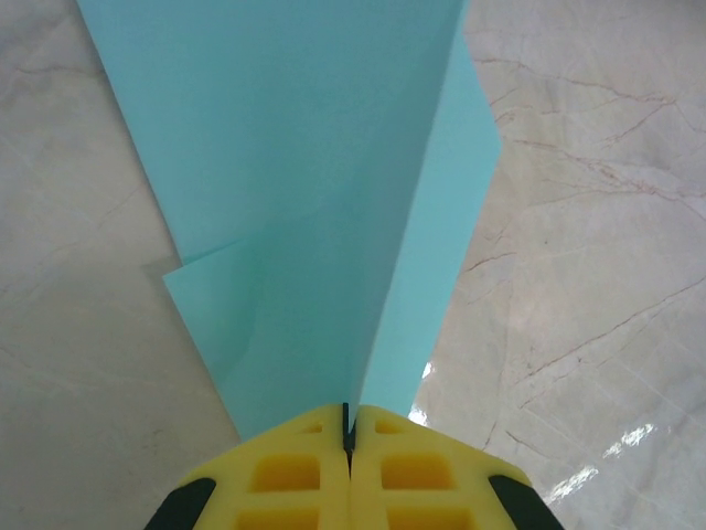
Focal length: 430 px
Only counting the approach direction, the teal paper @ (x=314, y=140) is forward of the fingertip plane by four centimetres.
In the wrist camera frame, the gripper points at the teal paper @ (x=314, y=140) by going up.
